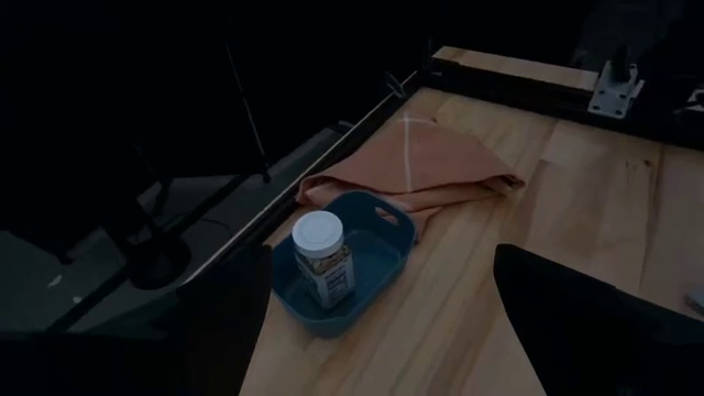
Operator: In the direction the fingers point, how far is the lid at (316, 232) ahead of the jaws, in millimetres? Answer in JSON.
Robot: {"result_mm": 187}
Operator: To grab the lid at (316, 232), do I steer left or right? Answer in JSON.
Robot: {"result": "left"}
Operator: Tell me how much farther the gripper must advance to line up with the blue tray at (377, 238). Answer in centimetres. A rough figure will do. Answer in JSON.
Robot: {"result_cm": 29}
